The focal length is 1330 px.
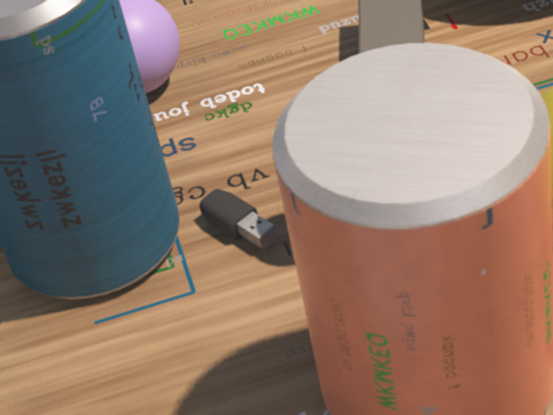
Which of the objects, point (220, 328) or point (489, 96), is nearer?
point (489, 96)

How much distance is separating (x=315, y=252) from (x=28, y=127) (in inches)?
4.61

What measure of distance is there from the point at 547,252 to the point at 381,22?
18.4 centimetres

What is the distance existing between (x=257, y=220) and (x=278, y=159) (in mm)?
130

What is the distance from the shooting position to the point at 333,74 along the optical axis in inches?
14.62

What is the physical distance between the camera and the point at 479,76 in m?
0.361

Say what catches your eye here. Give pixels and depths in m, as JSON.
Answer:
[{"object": "plug", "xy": [237, 218], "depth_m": 0.482}]

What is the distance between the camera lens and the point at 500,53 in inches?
21.48

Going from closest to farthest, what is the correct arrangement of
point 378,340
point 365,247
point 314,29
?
point 365,247
point 378,340
point 314,29

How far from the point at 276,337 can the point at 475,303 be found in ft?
0.377

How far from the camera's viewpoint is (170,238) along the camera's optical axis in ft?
1.586

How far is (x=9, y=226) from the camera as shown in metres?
0.457

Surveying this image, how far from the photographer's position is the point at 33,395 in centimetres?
44.9

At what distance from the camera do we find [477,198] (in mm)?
329

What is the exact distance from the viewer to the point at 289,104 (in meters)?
0.368

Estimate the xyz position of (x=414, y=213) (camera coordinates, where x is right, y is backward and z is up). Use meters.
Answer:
(0.034, -0.329, -0.002)

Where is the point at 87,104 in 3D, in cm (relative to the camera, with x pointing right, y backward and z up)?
(-6.0, -42.3, 3.3)

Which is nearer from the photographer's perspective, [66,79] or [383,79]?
[383,79]
